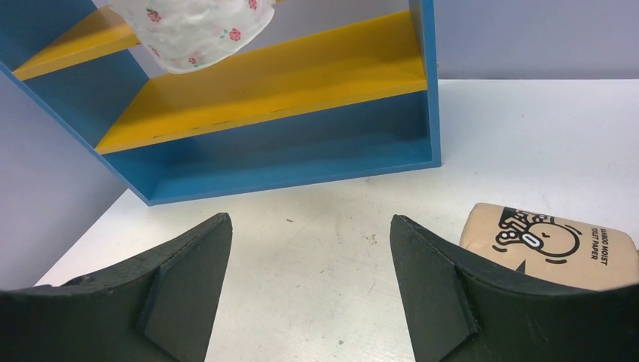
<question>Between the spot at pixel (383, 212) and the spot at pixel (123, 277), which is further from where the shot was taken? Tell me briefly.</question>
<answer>the spot at pixel (383, 212)</answer>
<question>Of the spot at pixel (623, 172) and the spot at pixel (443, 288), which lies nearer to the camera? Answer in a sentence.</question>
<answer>The spot at pixel (443, 288) is the nearer one.</answer>
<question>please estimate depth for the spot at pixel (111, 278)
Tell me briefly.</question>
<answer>Looks like 7.4 centimeters.</answer>
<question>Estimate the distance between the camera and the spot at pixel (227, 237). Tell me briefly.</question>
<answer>Roughly 14.3 centimeters.</answer>
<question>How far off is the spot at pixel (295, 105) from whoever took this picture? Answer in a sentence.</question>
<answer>I'd estimate 41.2 centimeters.</answer>
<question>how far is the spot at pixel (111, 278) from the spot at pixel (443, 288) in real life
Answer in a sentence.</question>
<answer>I'd say 8.3 centimeters.</answer>
